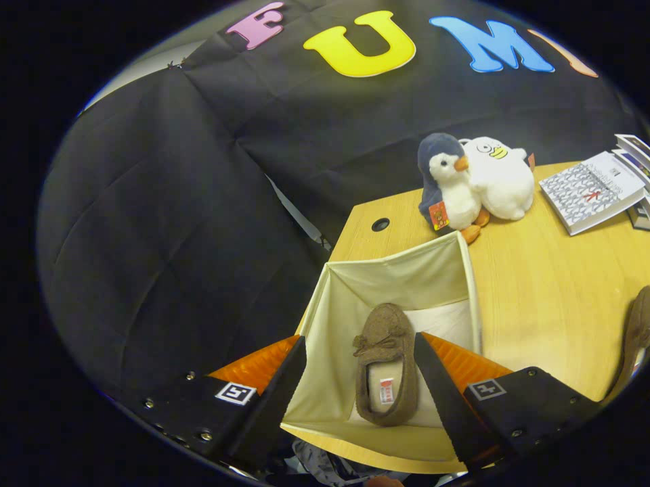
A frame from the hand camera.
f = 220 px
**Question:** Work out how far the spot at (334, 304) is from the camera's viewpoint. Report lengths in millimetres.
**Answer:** about 293 mm

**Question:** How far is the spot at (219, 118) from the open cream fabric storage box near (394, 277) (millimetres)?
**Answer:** about 936 mm

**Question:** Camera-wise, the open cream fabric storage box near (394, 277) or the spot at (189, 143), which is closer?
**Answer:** the open cream fabric storage box near (394, 277)

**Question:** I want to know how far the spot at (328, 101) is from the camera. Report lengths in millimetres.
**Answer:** about 577 mm

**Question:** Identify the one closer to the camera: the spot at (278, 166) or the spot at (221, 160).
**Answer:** the spot at (221, 160)

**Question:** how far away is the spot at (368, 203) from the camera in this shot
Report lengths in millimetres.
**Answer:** about 777 mm

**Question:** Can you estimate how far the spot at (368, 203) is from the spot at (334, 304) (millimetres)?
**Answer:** about 568 mm

